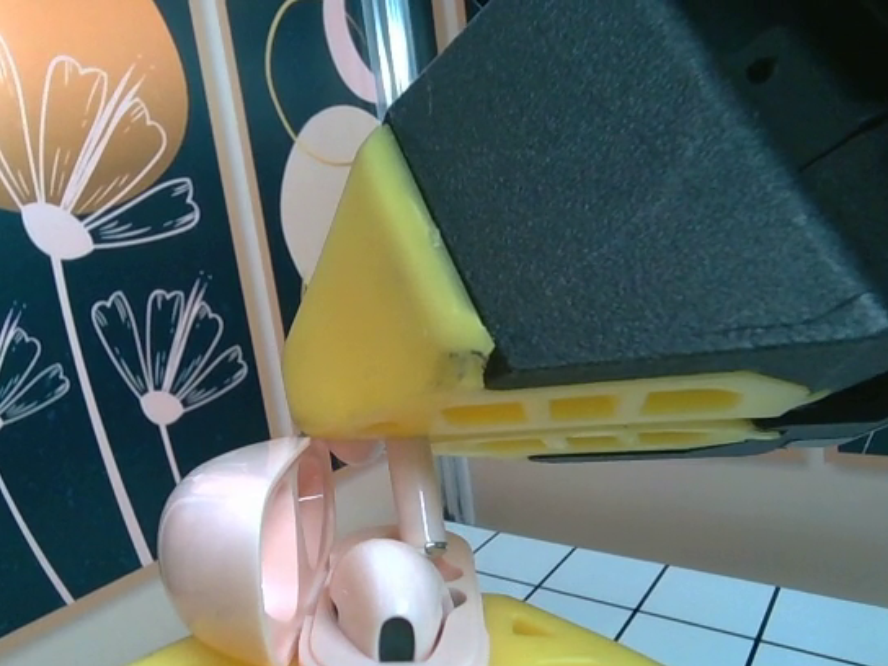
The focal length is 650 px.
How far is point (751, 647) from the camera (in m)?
0.522
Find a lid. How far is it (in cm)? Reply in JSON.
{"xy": [248, 521], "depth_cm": 7.5}
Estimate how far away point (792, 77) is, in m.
0.062
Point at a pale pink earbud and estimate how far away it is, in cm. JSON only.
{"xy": [390, 596], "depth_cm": 7.2}
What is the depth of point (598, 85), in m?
0.064
